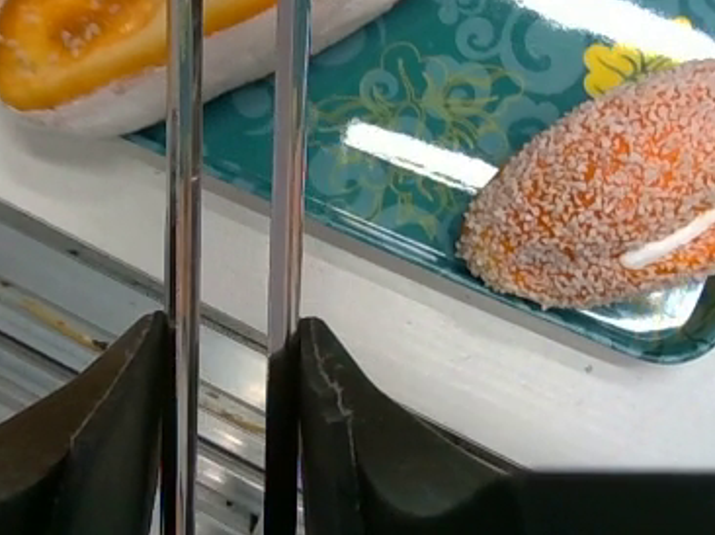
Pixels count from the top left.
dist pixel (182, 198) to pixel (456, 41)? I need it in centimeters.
17.1

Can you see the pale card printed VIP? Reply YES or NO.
NO

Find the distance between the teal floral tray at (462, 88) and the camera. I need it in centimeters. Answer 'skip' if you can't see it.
28.2

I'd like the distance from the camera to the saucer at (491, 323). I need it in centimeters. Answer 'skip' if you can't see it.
skip

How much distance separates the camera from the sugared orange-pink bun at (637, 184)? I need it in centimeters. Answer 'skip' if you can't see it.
22.7

